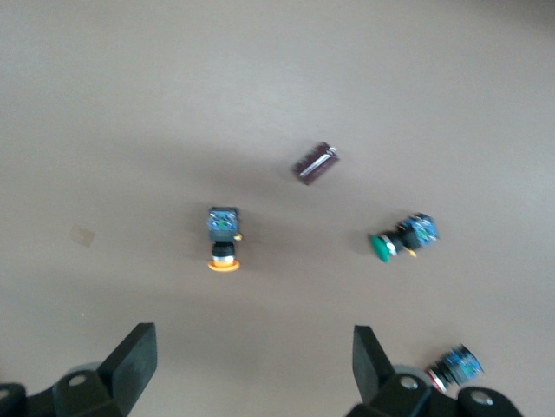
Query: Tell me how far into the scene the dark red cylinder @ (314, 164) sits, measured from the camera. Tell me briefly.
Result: Roughly 40.4 centimeters from the viewpoint.
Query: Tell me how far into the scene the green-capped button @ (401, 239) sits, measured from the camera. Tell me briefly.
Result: Roughly 42.9 centimeters from the viewpoint.
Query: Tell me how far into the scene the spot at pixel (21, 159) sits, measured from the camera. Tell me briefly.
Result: Roughly 41.6 centimeters from the viewpoint.
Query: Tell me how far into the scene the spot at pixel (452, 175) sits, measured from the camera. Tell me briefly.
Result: Roughly 43.7 centimeters from the viewpoint.
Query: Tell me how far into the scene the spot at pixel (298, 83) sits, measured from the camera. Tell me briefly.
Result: Roughly 40.6 centimeters from the viewpoint.
